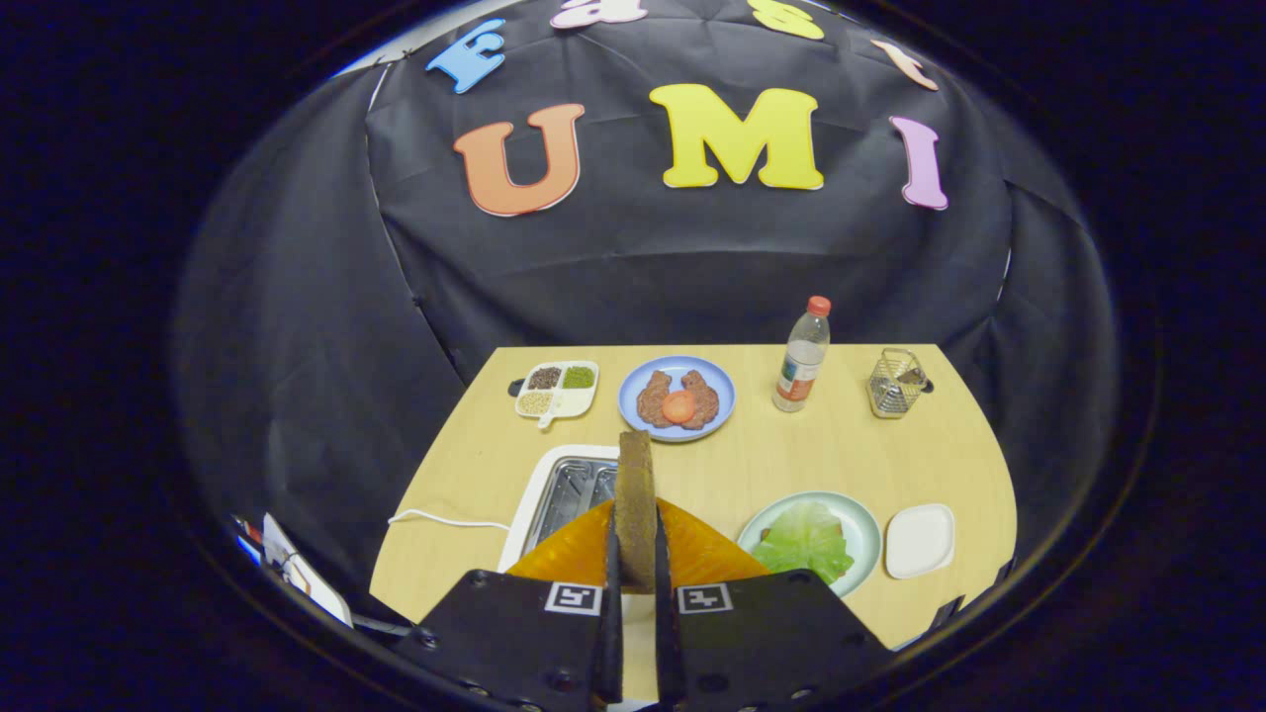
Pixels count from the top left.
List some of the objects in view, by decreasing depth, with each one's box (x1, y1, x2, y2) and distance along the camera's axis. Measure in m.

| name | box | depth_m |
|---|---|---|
| blue plate | [618, 356, 736, 442] | 0.608 |
| white divided tray | [515, 361, 599, 418] | 0.547 |
| colorful foam letter | [454, 104, 585, 217] | 0.542 |
| brown meat piece | [637, 370, 674, 427] | 0.536 |
| brown meat piece | [681, 370, 719, 430] | 0.534 |
| tomato slice | [662, 390, 695, 424] | 0.512 |
| plastic bottle | [772, 296, 831, 411] | 0.409 |
| metal wire basket | [869, 348, 928, 418] | 0.396 |
| green lettuce | [752, 502, 854, 584] | 0.301 |
| light green plate | [737, 491, 882, 597] | 0.290 |

